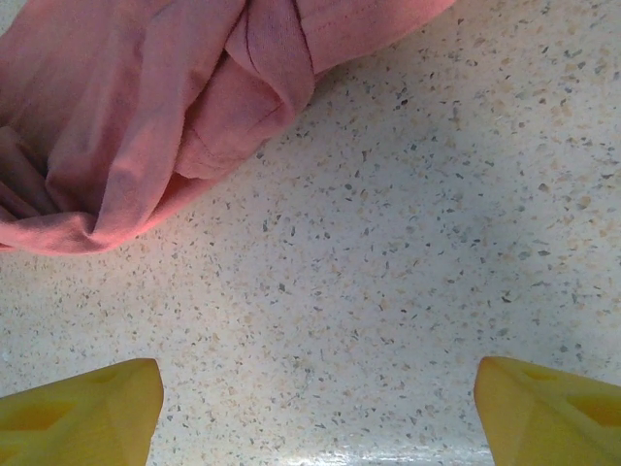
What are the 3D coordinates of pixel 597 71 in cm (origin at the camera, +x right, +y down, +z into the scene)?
(10.2, -5.9, 13.4)

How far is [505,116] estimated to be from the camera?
146 millimetres

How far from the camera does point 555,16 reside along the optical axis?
5.48 inches

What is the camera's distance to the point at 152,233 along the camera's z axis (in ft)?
0.734

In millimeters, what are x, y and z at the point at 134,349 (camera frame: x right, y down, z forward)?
(-109, 69, 231)

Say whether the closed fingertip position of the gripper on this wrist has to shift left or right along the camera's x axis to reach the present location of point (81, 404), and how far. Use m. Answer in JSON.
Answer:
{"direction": "left", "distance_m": 0.043}

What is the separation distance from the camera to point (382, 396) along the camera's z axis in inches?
6.56

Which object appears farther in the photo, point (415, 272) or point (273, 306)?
point (273, 306)

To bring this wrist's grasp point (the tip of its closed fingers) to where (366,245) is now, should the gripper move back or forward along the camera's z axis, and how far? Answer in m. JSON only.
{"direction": "forward", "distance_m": 0.077}

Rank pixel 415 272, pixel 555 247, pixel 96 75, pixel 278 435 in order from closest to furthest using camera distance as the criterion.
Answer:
pixel 555 247 → pixel 415 272 → pixel 278 435 → pixel 96 75

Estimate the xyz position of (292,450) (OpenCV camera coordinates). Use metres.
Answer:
(-0.010, 0.105, 0.185)

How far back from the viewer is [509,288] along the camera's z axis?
146 mm

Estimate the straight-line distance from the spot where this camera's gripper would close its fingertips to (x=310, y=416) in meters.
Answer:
0.102

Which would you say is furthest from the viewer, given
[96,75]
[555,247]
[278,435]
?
[96,75]

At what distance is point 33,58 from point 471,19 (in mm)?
287

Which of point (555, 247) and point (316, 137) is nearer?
point (555, 247)

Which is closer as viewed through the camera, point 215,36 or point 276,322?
point 215,36

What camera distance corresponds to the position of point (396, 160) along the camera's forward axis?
0.164 meters

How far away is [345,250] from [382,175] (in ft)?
0.123

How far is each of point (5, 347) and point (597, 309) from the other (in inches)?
14.81

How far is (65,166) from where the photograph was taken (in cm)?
21.7

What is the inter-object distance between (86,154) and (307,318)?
15.3cm

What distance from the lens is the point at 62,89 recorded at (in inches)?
9.82

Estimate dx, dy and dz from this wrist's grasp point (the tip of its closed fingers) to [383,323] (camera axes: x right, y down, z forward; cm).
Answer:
(3.0, 0.3, 7.4)

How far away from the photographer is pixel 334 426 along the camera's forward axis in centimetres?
17.6

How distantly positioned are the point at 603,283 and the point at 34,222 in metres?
0.250
